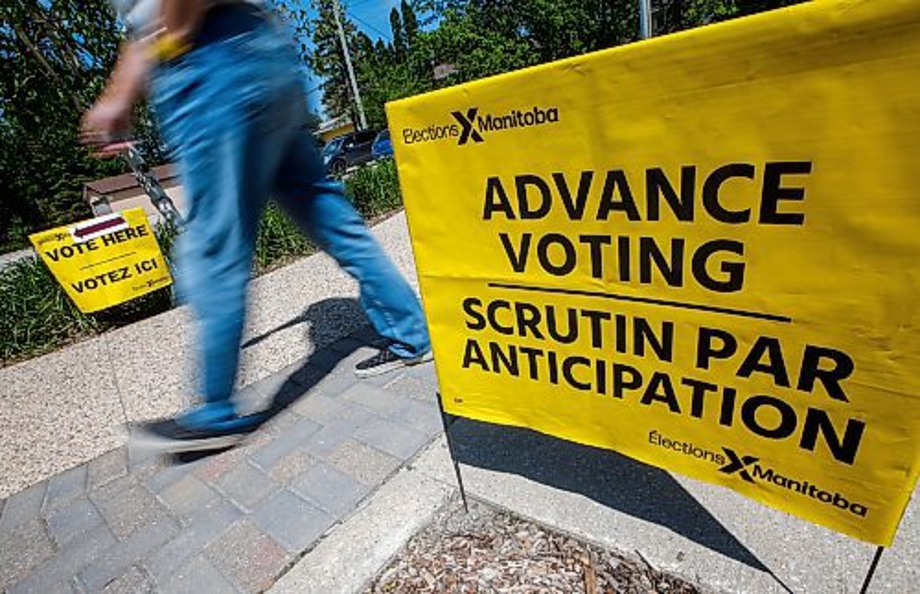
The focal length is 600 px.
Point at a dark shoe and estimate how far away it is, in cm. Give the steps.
Location: (184, 436)
Edges: (131, 436), (253, 431)
Span in the image = √((253 − 131)² + (436 − 431)²) = 122 px
Real span ≈ 28.2 cm
Distance from the camera = focal length × real span / span in the image = 600 × 28.2 / 122 = 138.7 cm
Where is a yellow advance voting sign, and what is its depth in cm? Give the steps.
Location: (105, 260)
Edges: (39, 254), (164, 262)
Span in the image = √((164 − 39)² + (262 − 254)²) = 125 px
Real span ≈ 51.7 cm
Distance from the camera = focal length × real span / span in the image = 600 × 51.7 / 125 = 248.2 cm
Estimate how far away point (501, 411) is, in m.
1.05
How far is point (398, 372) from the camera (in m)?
1.64
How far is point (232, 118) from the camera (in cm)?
121.9
